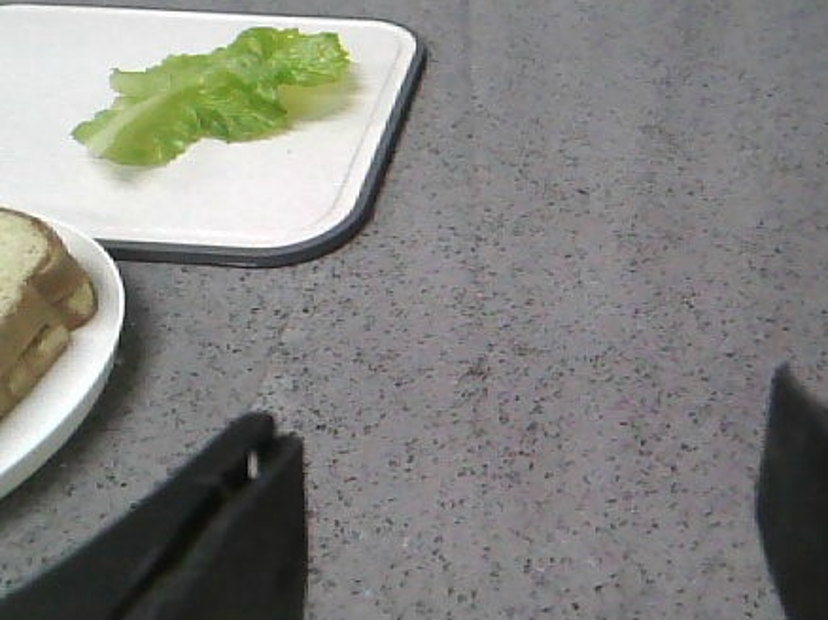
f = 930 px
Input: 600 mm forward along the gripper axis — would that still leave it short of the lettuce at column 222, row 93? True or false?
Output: False.
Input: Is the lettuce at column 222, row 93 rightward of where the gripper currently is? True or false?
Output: False.
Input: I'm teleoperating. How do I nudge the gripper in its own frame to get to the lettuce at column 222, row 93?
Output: Left: 163 mm, down: 45 mm, forward: 404 mm.
